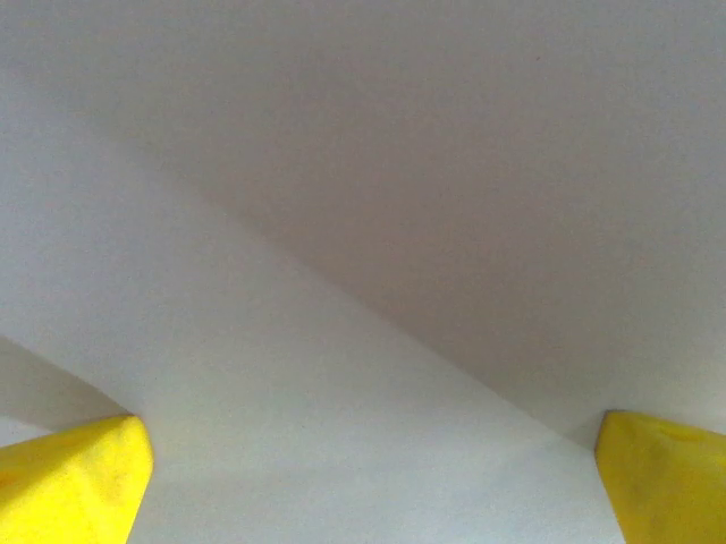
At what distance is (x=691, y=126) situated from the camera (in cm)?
7.0

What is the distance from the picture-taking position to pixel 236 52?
0.07 metres

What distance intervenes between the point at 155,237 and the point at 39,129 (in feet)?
0.08

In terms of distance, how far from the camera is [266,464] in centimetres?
9.9

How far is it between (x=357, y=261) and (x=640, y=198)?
4.9cm

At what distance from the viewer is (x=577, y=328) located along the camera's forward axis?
8.4 cm

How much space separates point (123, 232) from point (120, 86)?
2.4 cm

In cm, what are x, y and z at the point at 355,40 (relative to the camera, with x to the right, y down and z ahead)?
(-0.1, -3.4, 6.5)

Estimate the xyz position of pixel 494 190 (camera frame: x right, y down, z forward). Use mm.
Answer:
(22, -13, 74)

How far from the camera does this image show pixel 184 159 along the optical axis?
7.2 cm

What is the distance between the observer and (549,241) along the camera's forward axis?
78mm

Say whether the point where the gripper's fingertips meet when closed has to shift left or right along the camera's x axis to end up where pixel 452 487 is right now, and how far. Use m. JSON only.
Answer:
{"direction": "right", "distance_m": 0.019}

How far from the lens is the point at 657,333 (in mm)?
85

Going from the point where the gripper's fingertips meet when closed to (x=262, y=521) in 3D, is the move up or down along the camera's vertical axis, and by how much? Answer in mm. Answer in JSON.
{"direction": "down", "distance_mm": 26}

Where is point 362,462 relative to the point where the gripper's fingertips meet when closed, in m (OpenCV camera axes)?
(-0.002, 0.008, 0.005)

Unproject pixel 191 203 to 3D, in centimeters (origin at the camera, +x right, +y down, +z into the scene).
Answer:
(-2.9, -1.1, 7.5)

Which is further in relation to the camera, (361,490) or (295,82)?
(361,490)

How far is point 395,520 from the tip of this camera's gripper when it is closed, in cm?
2.9

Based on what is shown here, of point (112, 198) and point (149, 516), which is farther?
point (149, 516)

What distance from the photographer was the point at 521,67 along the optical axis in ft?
0.22

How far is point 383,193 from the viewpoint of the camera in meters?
0.07

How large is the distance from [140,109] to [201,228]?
0.02 meters

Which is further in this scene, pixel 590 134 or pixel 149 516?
pixel 149 516

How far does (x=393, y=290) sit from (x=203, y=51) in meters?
0.05

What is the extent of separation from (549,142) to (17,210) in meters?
0.09
